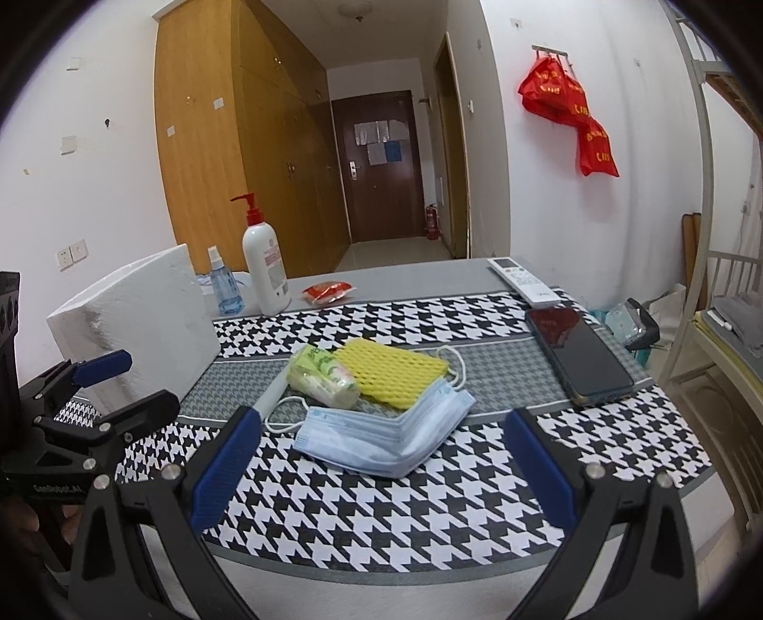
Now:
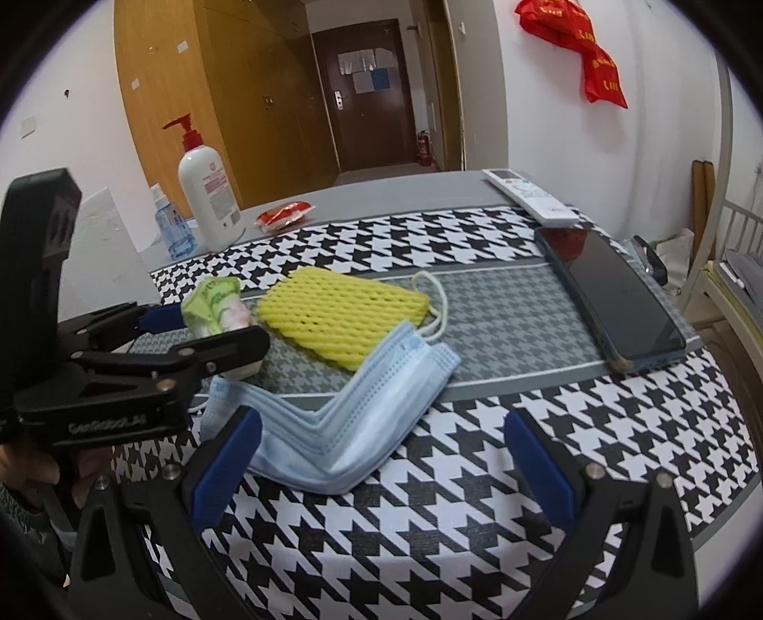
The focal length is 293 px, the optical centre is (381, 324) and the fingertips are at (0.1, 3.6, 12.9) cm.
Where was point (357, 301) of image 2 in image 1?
[400, 364]
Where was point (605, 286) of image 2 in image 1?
[574, 350]
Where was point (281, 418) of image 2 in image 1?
[369, 425]
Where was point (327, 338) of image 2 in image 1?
[383, 388]
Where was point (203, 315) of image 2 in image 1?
[313, 369]
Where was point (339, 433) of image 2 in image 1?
[407, 432]
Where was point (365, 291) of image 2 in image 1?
[405, 358]
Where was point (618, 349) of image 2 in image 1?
[577, 390]
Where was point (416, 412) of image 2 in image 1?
[448, 428]
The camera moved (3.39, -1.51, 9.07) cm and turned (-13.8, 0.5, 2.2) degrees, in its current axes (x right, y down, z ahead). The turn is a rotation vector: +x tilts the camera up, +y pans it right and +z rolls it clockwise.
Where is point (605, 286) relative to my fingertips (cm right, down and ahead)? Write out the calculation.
Match in image 1: (574, 350)
Lens distortion: too large to triangulate
Depth ≈ 16.8 cm
Right of the camera ≈ 16.5 cm
Down from the camera ≈ -2.8 cm
Offset = (right, down, depth) - fingertips = (16.5, -2.8, 16.8) - (0.1, 3.6, 12.9) = (16.4, -6.4, 3.9) cm
Is that point where the fingertips would close? no
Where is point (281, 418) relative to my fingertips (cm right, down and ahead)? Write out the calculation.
Match in image 1: (369, 425)
Lens distortion: too large to triangulate
Depth ≈ 11.1 cm
Right of the camera ≈ -4.1 cm
Down from the camera ≈ 3.9 cm
Offset = (right, down, depth) - fingertips = (-4.1, 3.9, 11.1) - (0.1, 3.6, 12.9) = (-4.2, 0.3, -1.8) cm
Is that point where the fingertips would close? maybe
